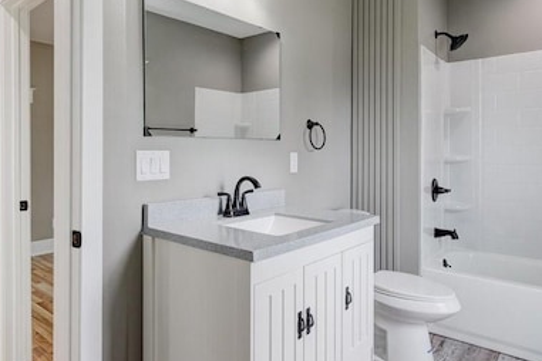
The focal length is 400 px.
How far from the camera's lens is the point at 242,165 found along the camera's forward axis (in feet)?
6.76

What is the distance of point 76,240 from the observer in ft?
4.37

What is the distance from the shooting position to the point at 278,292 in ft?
4.55

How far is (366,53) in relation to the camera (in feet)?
9.80

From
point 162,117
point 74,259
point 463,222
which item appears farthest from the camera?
point 463,222

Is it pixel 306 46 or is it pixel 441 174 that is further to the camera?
pixel 441 174

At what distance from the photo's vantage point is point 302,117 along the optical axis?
8.23ft

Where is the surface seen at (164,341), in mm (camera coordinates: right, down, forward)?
(-405, 601, 1503)

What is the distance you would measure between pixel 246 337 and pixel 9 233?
1495mm

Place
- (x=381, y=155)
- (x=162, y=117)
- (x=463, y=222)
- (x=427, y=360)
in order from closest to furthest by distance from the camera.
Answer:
(x=162, y=117) → (x=427, y=360) → (x=381, y=155) → (x=463, y=222)

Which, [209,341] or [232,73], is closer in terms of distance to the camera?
[209,341]

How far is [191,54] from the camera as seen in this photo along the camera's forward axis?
179cm

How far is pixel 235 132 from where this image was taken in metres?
2.02

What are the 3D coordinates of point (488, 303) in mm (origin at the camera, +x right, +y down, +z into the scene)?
(1330, 757, 2771)

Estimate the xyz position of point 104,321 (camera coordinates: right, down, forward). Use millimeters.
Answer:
(-613, 516, 1438)

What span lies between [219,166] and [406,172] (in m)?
1.52

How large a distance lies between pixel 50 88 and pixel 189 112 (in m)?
3.66

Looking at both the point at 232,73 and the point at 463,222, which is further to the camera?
the point at 463,222

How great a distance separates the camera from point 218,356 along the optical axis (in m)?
1.35

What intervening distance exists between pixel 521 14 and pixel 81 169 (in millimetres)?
3352

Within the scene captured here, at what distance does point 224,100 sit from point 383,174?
1.47 m

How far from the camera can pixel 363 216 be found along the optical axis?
6.47ft

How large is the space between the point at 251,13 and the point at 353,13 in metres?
1.23
